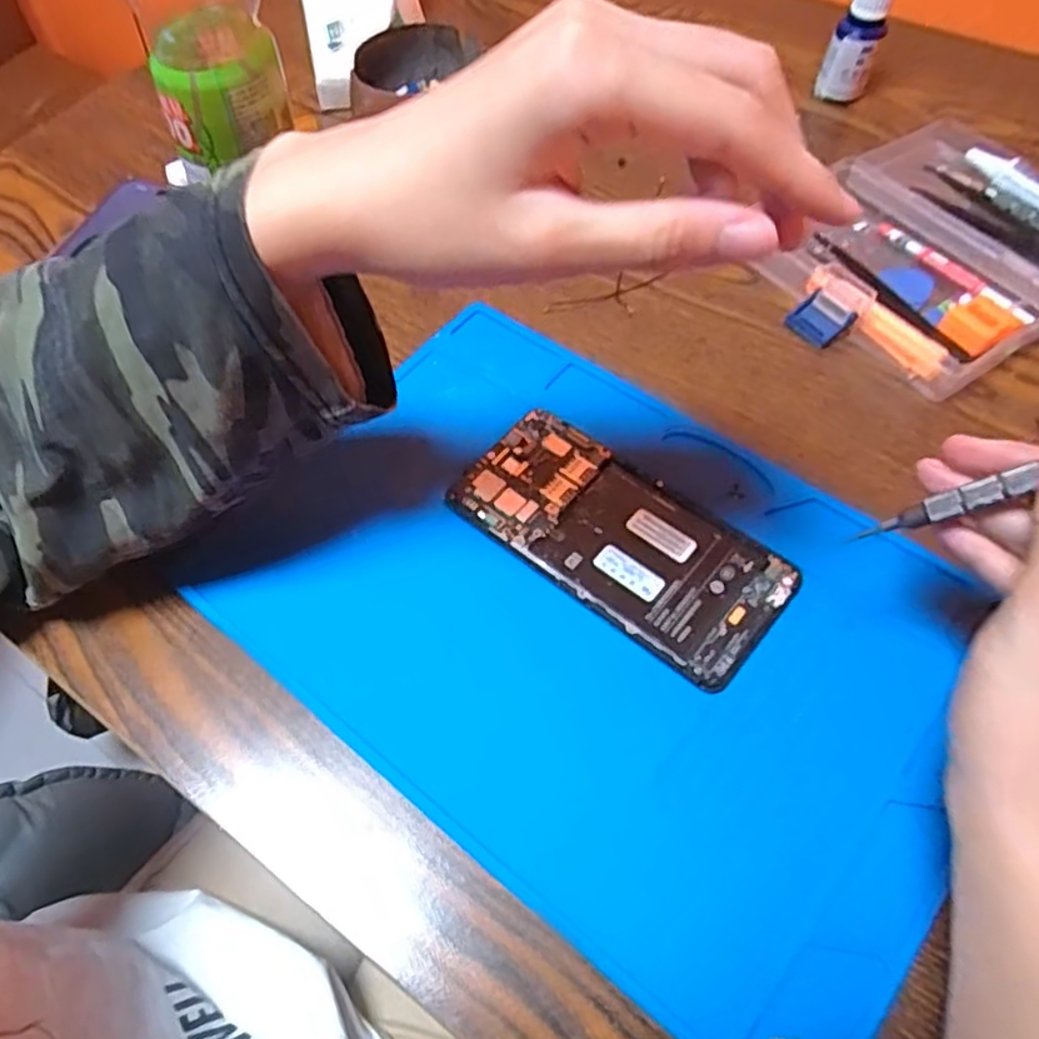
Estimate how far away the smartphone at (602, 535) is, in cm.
34.6
